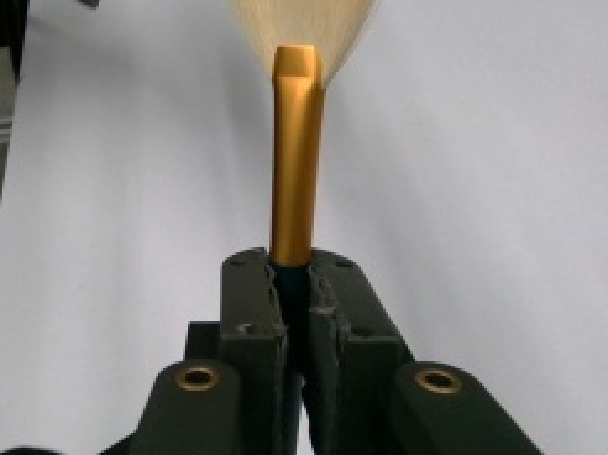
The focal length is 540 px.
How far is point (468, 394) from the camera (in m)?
0.066
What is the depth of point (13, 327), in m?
0.243
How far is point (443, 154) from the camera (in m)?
0.284
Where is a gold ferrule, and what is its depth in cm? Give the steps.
Position in the image: (295, 70)
Edge pixels: (295, 266), (298, 45)
Size in the image = sqrt((298 - 295)**2 + (266 - 45)**2) = 221 px
Real size ~ 3.6 cm
Distance = focal length * real size / size in the image = 540 * 3.6 / 221 = 8.8 cm
